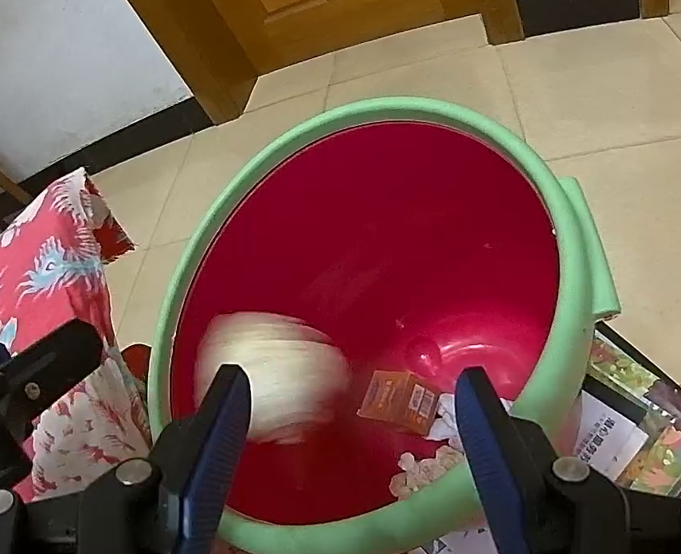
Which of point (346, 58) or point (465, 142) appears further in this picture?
point (346, 58)

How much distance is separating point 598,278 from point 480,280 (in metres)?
0.20

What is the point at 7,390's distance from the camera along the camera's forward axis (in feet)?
0.36

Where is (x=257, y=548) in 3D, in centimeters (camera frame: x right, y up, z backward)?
(-3.3, -10.7, -17.0)

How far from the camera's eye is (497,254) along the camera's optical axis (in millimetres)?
340

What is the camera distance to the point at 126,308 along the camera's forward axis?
119.7 centimetres

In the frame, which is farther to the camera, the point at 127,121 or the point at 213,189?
the point at 127,121

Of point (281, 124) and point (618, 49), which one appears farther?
point (281, 124)

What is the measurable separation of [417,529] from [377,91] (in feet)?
4.10

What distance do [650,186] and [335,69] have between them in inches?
38.75

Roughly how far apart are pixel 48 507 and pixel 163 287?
3.862 feet

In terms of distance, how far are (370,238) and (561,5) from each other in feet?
3.60

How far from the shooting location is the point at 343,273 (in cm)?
37.9

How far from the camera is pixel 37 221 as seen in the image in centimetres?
39.2

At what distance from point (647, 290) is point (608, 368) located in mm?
395

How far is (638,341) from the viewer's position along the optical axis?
2.098ft

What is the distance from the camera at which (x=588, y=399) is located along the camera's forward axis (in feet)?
1.20

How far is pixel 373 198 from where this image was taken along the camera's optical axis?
329 millimetres

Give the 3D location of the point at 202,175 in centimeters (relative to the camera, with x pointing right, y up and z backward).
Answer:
(-40.6, 29.4, -138.0)

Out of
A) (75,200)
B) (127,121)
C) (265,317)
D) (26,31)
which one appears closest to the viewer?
(265,317)

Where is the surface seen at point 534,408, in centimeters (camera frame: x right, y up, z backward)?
(6.5, -4.5, -15.2)

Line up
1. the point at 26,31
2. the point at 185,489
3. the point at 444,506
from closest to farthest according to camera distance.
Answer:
the point at 185,489, the point at 444,506, the point at 26,31

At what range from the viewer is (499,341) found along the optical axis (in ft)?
1.38
